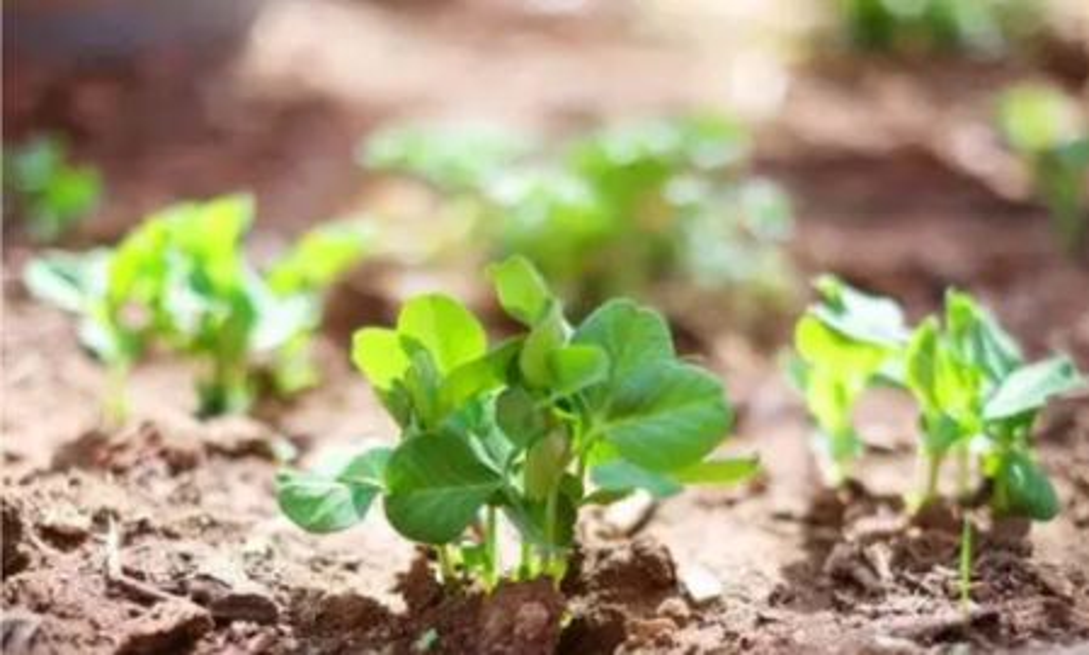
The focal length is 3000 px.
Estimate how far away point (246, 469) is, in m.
0.82
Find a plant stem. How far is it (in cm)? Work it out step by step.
Pixel: (966, 566)
Endpoints: (966, 515), (966, 619)
Apparent size = 619 - 515 = 104 px
Real size ≈ 2.6 cm
Distance = focal length * real size / apparent size = 3000 * 2.6 / 104 = 75.0 cm
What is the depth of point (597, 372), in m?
0.68
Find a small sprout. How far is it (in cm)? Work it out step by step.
Pixel: (520, 428)
Endpoints: (282, 476), (719, 384)
Apparent size = sqrt((719 - 282)^2 + (476 - 384)^2) = 447 px
Real size ≈ 10.5 cm
Distance = focal length * real size / apparent size = 3000 * 10.5 / 447 = 70.5 cm
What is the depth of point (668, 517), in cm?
81.2
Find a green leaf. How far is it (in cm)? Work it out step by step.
Pixel: (668, 416)
Endpoints: (602, 430), (726, 403)
Apparent size = sqrt((726 - 602)^2 + (430 - 403)^2) = 127 px
Real size ≈ 2.9 cm
Distance = focal length * real size / apparent size = 3000 * 2.9 / 127 = 68.5 cm
